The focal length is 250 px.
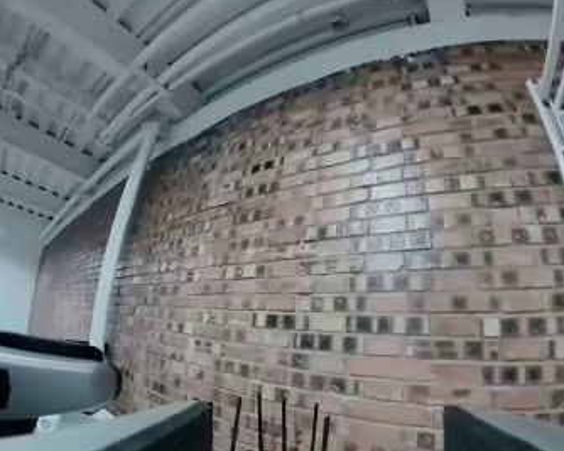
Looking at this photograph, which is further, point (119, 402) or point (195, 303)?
point (119, 402)

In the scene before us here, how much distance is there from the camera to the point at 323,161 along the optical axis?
3.201ft

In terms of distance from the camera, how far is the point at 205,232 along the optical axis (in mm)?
1208

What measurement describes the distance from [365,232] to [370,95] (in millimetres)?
618

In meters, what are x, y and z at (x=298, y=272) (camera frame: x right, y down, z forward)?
(0.052, 0.156, 0.837)

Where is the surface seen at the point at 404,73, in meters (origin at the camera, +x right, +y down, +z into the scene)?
(0.479, -0.657, 0.948)

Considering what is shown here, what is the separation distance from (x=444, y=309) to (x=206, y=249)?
97.7cm

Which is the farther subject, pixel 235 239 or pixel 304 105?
pixel 304 105

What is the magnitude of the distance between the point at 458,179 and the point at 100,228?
2688mm

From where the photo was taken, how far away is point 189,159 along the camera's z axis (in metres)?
1.586

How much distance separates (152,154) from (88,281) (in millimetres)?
1203

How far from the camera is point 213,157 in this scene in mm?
1427

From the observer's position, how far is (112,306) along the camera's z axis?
1.552 m

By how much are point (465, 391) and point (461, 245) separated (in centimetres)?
38.4

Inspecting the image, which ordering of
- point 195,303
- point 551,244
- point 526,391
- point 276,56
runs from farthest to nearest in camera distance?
point 276,56
point 195,303
point 551,244
point 526,391

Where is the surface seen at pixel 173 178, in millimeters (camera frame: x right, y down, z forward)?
(-690, -310, 1625)

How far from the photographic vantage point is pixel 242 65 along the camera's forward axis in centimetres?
186.6

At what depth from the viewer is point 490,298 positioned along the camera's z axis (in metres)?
0.488

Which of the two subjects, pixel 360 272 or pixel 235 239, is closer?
pixel 360 272

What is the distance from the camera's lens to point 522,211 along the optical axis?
51.9cm

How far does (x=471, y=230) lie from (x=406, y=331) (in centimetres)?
33.6

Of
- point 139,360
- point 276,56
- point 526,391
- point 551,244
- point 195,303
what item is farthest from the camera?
point 276,56

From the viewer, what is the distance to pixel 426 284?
59.6cm
